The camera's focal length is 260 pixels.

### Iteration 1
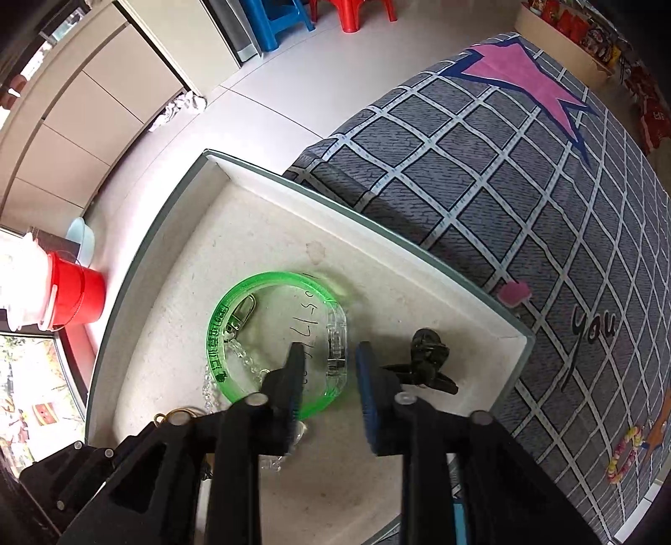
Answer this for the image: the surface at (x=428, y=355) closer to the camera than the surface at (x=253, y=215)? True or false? true

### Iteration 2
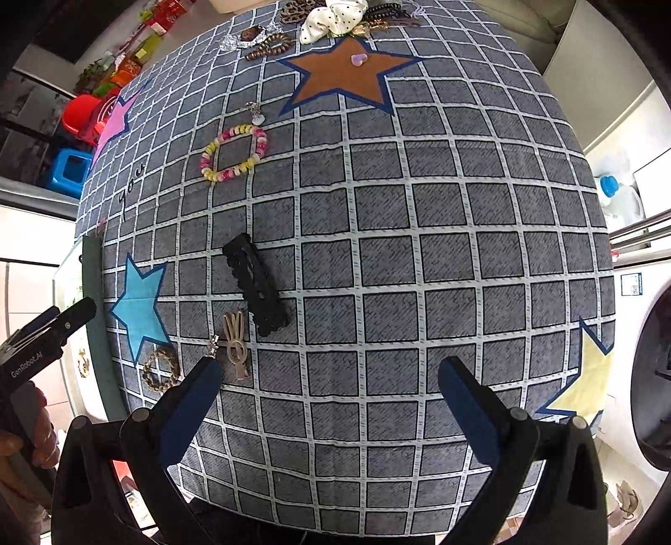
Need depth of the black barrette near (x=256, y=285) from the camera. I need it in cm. 19.1 cm
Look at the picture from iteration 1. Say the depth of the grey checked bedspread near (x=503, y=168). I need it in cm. 13.2 cm
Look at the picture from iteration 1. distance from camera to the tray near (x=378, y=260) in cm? 13.0 cm
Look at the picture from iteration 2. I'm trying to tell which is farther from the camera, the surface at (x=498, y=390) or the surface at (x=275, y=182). the surface at (x=275, y=182)
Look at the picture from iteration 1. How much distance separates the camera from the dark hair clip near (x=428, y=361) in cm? 11.3 cm
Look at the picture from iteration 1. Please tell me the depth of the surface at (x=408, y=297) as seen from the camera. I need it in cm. 12.7 cm
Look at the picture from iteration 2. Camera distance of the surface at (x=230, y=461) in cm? 19.5 cm
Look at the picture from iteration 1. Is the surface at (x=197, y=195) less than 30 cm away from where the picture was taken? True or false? true
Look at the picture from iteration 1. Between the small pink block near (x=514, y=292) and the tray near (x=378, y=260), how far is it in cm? 8.5 cm
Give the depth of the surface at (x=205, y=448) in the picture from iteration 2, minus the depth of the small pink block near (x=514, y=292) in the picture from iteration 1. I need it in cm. 8.1 cm
